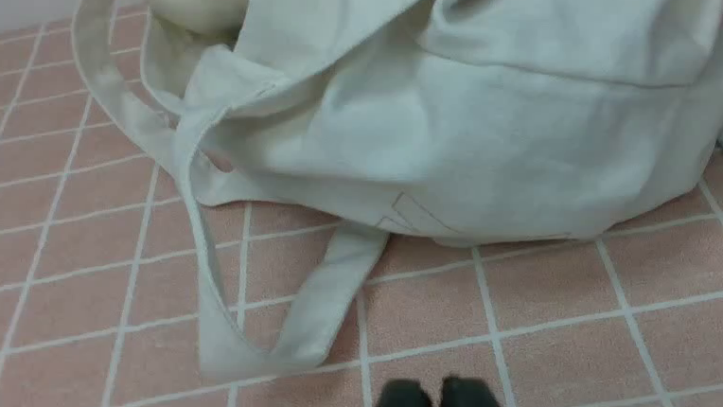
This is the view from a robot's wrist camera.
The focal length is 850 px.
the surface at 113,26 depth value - 52.0 centimetres.
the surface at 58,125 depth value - 44.9 centimetres.
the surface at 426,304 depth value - 31.7 centimetres.
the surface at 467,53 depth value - 25.6 centimetres.
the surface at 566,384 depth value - 27.9 centimetres.
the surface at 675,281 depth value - 30.4 centimetres.
